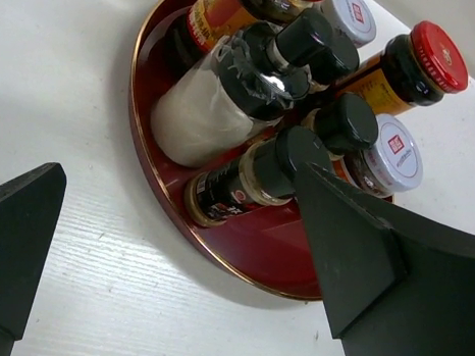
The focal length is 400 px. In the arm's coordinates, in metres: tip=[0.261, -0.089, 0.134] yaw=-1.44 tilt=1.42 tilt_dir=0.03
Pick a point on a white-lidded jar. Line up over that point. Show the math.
White-lidded jar: at (349, 14)
Going straight down, the gripper lands at: (70, 240)
Offset right in the picture ≈ 0.181 m
Offset up in the picture ≈ 0.193 m
Picture right, in the arm's axes = (cos(yaw), sin(yaw)) = (cos(-1.44), sin(-1.44)) = (0.130, -0.991)
Picture up, in the arm's axes = (-sin(yaw), cos(yaw)) = (0.991, 0.130)
Move = offset right × picture right + offset up × picture up = 0.181 × (0.130, -0.991) + 0.193 × (0.991, 0.130) = (0.215, -0.154) m
Goal = tip + move = (0.261, -0.089) + (0.215, -0.154) = (0.476, -0.243) m
Distance to move = √(0.215² + (-0.154)²) = 0.264 m
Lined up before the move (within 0.02 m)? 0.264 ≥ 0.02, so no
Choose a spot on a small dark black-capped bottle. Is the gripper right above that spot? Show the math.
Small dark black-capped bottle: at (256, 181)
Going straight down, the gripper lands at: (70, 240)
Offset right in the picture ≈ 0.078 m
Offset up in the picture ≈ 0.027 m
Picture right, in the arm's axes = (cos(yaw), sin(yaw)) = (cos(-1.44), sin(-1.44)) = (0.130, -0.991)
Picture up, in the arm's axes = (-sin(yaw), cos(yaw)) = (0.991, 0.130)
Move = offset right × picture right + offset up × picture up = 0.078 × (0.130, -0.991) + 0.027 × (0.991, 0.130) = (0.037, -0.074) m
Goal = tip + move = (0.261, -0.089) + (0.037, -0.074) = (0.298, -0.163) m
Distance to move = √(0.037² + (-0.074)²) = 0.083 m
Lined up (within 0.02 m)? 0.083 ≥ 0.02, so no
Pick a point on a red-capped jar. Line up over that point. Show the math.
Red-capped jar: at (419, 68)
Going straight down, the gripper lands at: (70, 240)
Offset right in the picture ≈ 0.216 m
Offset up in the picture ≈ 0.134 m
Picture right, in the arm's axes = (cos(yaw), sin(yaw)) = (cos(-1.44), sin(-1.44)) = (0.130, -0.991)
Picture up, in the arm's axes = (-sin(yaw), cos(yaw)) = (0.991, 0.130)
Move = offset right × picture right + offset up × picture up = 0.216 × (0.130, -0.991) + 0.134 × (0.991, 0.130) = (0.161, -0.197) m
Goal = tip + move = (0.261, -0.089) + (0.161, -0.197) = (0.422, -0.286) m
Distance to move = √(0.161² + (-0.197)²) = 0.254 m
Lined up before the move (within 0.02 m)? 0.254 ≥ 0.02, so no
